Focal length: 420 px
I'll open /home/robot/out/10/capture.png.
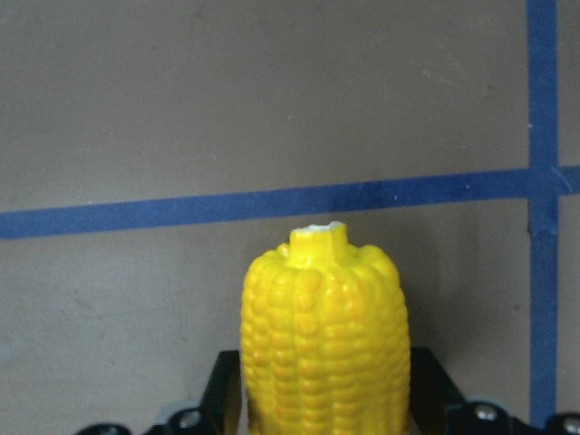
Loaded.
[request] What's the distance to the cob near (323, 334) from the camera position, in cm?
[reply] 11.2
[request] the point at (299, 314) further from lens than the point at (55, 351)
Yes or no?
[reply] No.
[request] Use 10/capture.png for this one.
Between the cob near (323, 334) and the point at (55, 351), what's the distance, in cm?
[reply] 11.2
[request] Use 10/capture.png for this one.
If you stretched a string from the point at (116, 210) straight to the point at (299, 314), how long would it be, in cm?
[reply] 8.2
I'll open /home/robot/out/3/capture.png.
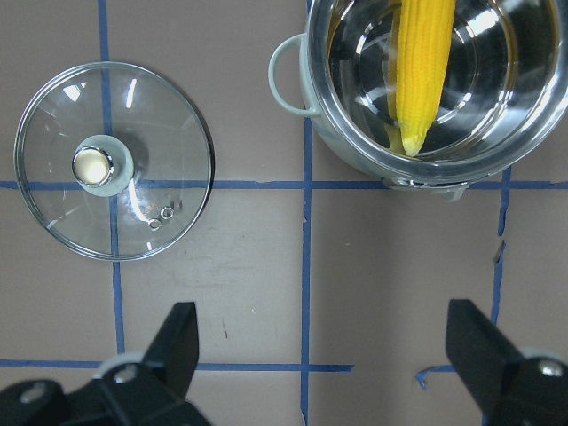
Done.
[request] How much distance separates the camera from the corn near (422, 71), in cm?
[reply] 39.0
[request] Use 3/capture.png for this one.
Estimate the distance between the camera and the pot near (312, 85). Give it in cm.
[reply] 33.9
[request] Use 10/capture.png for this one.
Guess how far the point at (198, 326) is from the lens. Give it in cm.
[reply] 15.7
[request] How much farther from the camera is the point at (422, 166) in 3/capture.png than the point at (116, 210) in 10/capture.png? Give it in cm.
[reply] 20.1
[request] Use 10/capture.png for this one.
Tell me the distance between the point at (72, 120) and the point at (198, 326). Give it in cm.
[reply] 8.6
